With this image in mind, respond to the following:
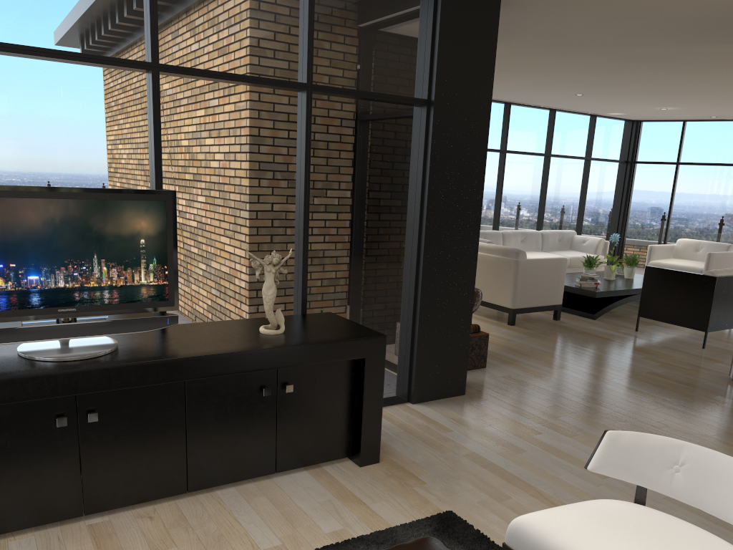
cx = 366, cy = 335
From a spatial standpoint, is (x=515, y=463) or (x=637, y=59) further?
(x=637, y=59)

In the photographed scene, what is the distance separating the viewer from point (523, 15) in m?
4.57

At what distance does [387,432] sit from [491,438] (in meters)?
0.65

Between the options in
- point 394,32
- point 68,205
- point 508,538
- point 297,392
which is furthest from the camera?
point 394,32

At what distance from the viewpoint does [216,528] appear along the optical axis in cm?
282

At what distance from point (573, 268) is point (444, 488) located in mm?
7281

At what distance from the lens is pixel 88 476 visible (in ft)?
9.11

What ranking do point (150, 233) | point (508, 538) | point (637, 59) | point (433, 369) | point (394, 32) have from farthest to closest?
point (637, 59)
point (433, 369)
point (394, 32)
point (150, 233)
point (508, 538)

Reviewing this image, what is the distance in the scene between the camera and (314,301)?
3.99 m

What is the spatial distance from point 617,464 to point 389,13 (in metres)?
2.92

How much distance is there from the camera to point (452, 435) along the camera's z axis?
3.98m

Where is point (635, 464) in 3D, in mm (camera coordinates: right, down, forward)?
(1000, 479, 2350)

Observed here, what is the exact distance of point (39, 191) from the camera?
8.57ft

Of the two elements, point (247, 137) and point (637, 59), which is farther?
point (637, 59)

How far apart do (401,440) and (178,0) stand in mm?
2687

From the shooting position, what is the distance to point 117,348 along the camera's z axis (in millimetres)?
2878

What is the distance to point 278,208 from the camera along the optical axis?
3.71m

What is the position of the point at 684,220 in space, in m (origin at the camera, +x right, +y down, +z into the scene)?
(5.51, -2.00, 10.94)

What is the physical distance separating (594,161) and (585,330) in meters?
4.98

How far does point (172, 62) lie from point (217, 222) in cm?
83

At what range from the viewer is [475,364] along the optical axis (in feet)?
17.7

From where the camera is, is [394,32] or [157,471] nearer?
[157,471]

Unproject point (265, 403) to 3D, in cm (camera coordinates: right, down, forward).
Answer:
(-51, 34, 317)
